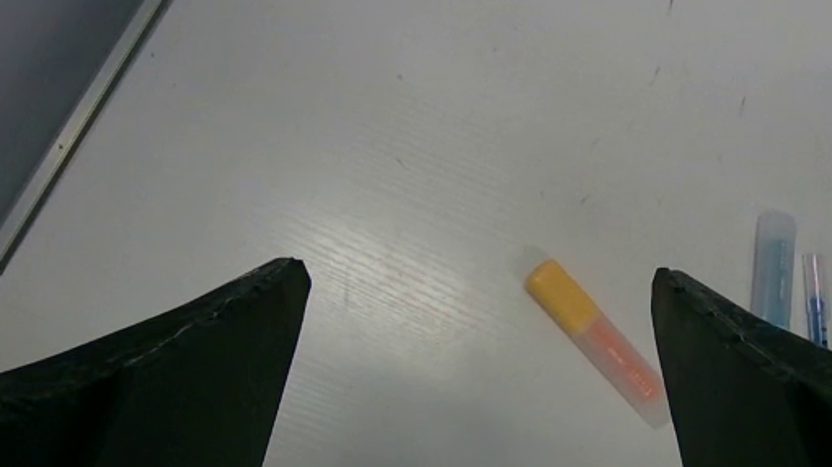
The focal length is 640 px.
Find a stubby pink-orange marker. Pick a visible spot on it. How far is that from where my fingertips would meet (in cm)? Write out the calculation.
Where the fingertips would meet: pixel (474, 278), depth ≈ 14.9 cm
Stubby pink-orange marker: pixel (557, 291), depth ≈ 37.3 cm
Ahead = object depth - fingertip depth = 37.3 - 14.9 = 22.4 cm
Right of the fingertips ≈ 3.9 cm
Down from the fingertips ≈ 3.2 cm
Straight-line distance = √(ahead² + right² + down²) = √(22.4² + 3.9² + 3.2²) = 23.0 cm
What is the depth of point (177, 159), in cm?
37.5
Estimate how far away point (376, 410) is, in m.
0.358
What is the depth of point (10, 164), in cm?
38.5
